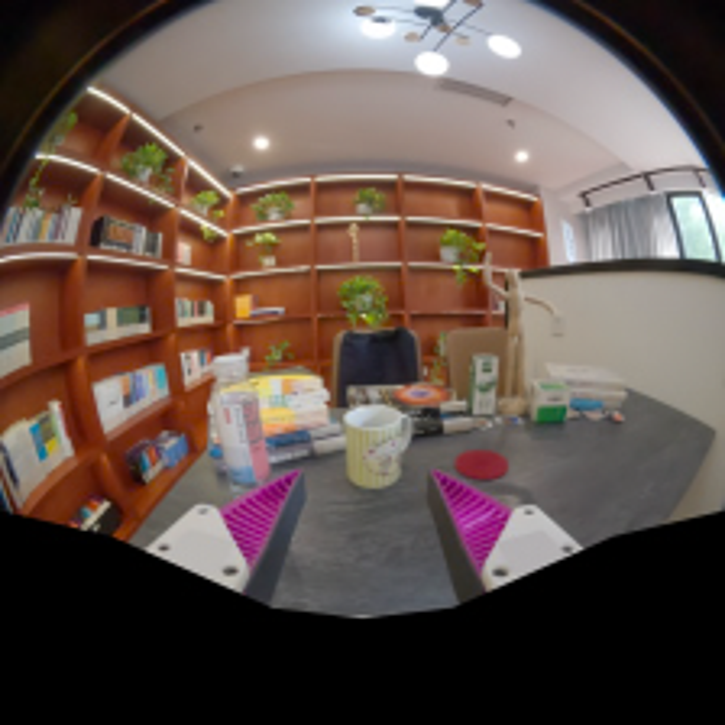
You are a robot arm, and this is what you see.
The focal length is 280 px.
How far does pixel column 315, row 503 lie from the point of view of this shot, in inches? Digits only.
13.5
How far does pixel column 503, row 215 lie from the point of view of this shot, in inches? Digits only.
94.1
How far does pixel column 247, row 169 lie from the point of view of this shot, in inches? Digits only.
79.1
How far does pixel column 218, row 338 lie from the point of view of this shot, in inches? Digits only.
99.1
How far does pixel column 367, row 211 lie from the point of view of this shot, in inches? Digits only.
88.6
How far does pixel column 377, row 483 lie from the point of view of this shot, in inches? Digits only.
14.8
